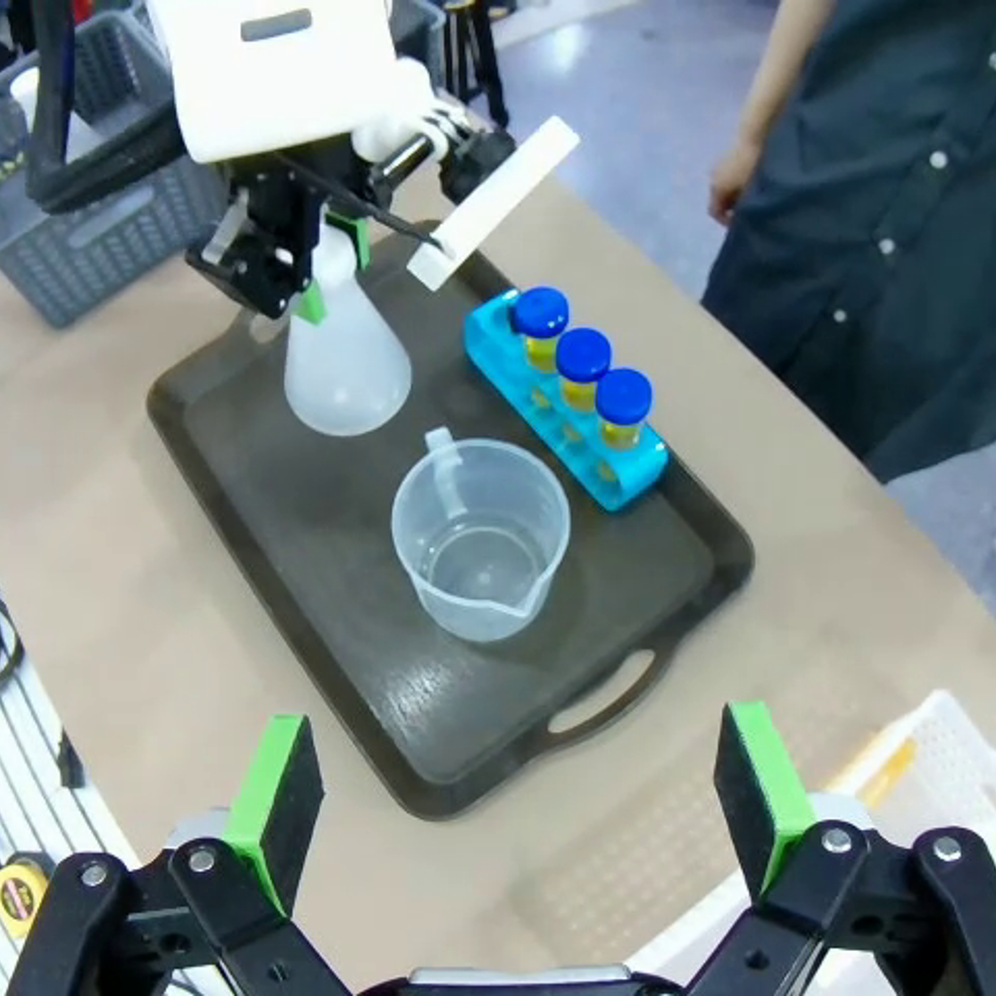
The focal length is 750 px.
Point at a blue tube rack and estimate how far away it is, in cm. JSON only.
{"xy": [615, 476], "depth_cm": 48.4}
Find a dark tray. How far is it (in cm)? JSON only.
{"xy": [449, 714], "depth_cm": 47.2}
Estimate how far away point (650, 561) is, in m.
0.512
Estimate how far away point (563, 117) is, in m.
1.983
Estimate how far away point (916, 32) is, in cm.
43.2
